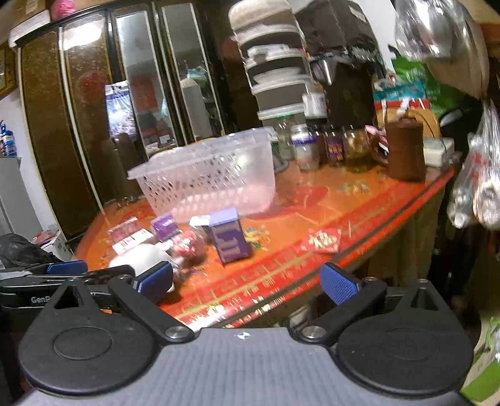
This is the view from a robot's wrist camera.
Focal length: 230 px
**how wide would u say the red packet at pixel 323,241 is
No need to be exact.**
5cm

